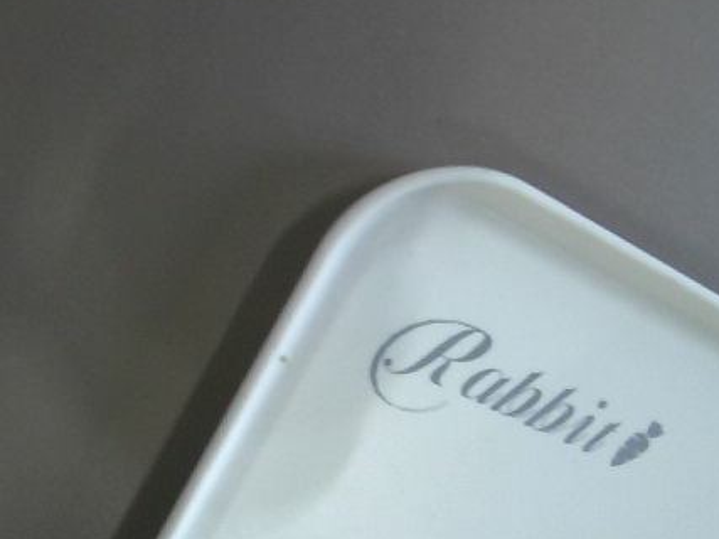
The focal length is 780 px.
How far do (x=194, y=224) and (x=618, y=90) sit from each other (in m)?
0.10

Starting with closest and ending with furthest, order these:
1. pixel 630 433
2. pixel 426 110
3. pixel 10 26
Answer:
1. pixel 10 26
2. pixel 426 110
3. pixel 630 433

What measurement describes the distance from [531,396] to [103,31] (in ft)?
0.44

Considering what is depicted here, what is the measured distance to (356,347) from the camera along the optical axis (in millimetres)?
191

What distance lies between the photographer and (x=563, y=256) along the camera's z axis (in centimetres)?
19.6

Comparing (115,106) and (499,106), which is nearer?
(115,106)

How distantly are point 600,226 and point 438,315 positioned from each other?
45 mm

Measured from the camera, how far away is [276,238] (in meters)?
0.18

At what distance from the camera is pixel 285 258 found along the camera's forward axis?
0.592 feet

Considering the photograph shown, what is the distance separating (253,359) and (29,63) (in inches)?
3.18

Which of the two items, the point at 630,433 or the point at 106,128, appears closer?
the point at 106,128

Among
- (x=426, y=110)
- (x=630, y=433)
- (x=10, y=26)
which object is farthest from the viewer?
(x=630, y=433)

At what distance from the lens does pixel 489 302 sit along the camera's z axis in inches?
7.69

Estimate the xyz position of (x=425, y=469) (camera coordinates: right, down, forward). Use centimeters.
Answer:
(1.7, 5.2, 20.4)

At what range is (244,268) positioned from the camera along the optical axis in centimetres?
17.9

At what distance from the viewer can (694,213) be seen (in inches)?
7.98

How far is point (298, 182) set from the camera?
17.7 centimetres

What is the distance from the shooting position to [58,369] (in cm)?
17.5

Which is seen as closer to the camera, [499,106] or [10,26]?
[10,26]

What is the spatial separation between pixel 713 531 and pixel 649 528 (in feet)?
0.07

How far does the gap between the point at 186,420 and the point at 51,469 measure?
0.03 metres

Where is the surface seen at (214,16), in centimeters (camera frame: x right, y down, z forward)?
(-3.0, -5.2, 16.3)

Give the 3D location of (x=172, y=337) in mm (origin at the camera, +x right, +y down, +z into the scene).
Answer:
(-43, 16, 179)
